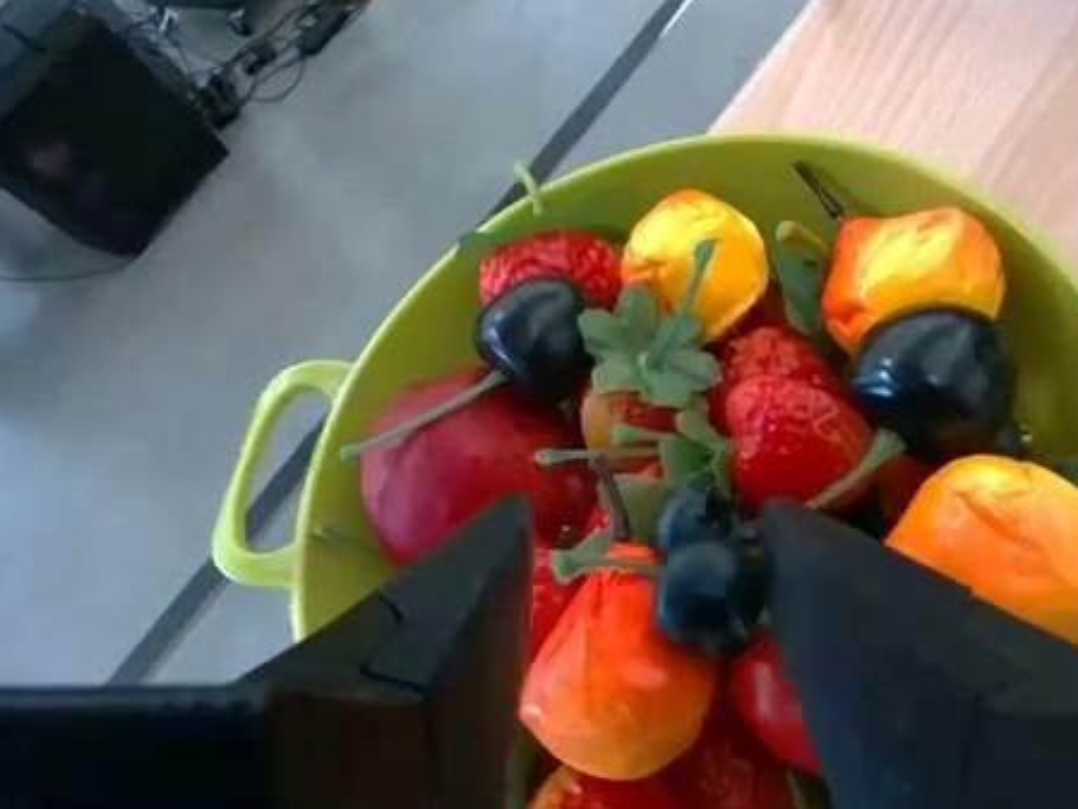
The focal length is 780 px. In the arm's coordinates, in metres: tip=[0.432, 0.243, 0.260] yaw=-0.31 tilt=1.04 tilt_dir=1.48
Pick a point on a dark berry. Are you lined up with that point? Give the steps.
Dark berry: at (711, 589)
Where the gripper would land if it went straight down: (668, 556)
Offset right in the image ~ 0.006 m
Offset up in the image ~ -0.006 m
Image right, in the arm's axes = (cos(yaw), sin(yaw)) = (cos(-0.31), sin(-0.31)) = (0.952, -0.305)
Image up, in the arm's axes = (-sin(yaw), cos(yaw)) = (0.305, 0.952)
Move = offset right * image right + offset up * image up = 0.006 * (0.952, -0.305) + (-0.006) * (0.305, 0.952) = (0.004, -0.008) m
Target = tip + move = (0.432, 0.243) + (0.004, -0.008) = (0.436, 0.235) m
Length of the move = sqrt(0.004**2 + (-0.008)**2) = 0.009 m
Lined up (within 0.02 m)? 0.009 < 0.02, so yes
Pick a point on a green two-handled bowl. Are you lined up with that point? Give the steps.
Green two-handled bowl: at (404, 363)
Where the gripper would land if it went straight down: (668, 556)
Offset right in the image ~ -0.059 m
Offset up in the image ~ 0.061 m
Image right, in the arm's axes = (cos(yaw), sin(yaw)) = (cos(-0.31), sin(-0.31)) = (0.952, -0.305)
Image up, in the arm's axes = (-sin(yaw), cos(yaw)) = (0.305, 0.952)
Move = offset right * image right + offset up * image up = -0.059 * (0.952, -0.305) + 0.061 * (0.305, 0.952) = (-0.038, 0.076) m
Target = tip + move = (0.432, 0.243) + (-0.038, 0.076) = (0.394, 0.319) m
Length of the move = sqrt((-0.038)**2 + 0.076**2) = 0.085 m
Lined up (within 0.02 m)? 0.085 >= 0.02, so no
